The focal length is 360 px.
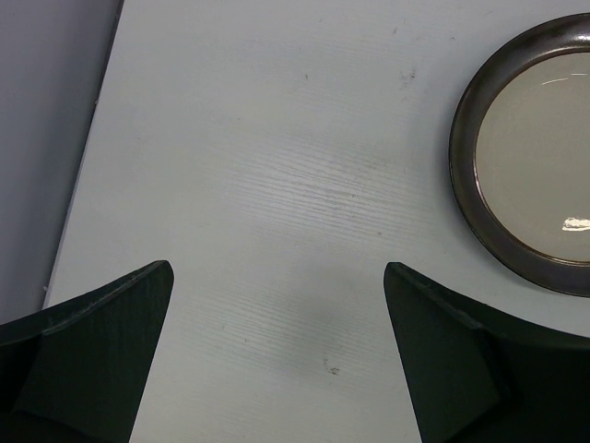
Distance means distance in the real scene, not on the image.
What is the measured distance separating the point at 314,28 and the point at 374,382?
1.070ft

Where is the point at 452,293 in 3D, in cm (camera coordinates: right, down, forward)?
(4.7, 1.9, 10.4)

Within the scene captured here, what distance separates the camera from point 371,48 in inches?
12.79

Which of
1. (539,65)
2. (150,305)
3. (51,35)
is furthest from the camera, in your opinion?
(51,35)

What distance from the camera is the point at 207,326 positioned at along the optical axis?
336mm

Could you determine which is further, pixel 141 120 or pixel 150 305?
pixel 141 120

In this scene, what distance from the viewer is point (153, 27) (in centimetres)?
34.7

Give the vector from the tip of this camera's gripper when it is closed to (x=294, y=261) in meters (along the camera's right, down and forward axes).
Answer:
(0.009, 0.014, 0.179)

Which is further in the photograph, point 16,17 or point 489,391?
point 16,17

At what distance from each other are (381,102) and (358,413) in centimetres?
27.8

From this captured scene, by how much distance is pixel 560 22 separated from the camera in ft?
0.928

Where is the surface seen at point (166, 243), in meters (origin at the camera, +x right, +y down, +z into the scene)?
(-0.118, 0.015, 0.342)

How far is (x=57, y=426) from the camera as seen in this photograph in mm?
78

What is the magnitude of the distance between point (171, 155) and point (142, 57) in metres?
0.102

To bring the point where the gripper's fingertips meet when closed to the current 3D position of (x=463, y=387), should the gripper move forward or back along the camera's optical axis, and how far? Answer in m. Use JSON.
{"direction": "back", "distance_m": 0.067}

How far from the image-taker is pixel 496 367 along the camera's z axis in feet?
0.227

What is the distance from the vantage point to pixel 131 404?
11.3 cm

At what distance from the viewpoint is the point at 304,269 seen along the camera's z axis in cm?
32.7

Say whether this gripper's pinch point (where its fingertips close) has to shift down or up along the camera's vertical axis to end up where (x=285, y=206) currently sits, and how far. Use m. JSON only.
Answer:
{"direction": "up", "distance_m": 0.036}

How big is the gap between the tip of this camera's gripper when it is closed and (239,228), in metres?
0.190

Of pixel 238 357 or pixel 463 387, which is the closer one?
pixel 463 387

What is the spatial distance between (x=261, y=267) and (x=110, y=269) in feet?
0.489

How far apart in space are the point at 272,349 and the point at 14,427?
272 millimetres

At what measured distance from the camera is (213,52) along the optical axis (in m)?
0.340

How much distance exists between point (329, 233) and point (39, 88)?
30.2 centimetres

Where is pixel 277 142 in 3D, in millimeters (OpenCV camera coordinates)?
(-12, -78, 332)

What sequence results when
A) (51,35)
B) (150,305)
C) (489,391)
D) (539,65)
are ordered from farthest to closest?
(51,35) → (539,65) → (150,305) → (489,391)
